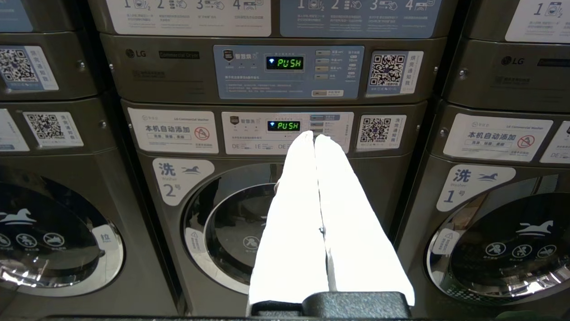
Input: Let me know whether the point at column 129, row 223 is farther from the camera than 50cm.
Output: yes
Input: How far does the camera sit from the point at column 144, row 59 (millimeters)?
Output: 569mm
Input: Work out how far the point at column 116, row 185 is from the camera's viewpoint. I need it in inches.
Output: 30.4in
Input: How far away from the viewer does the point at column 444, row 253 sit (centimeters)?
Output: 85.6cm
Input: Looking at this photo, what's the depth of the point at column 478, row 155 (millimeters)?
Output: 672mm
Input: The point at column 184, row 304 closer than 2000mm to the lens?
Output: yes
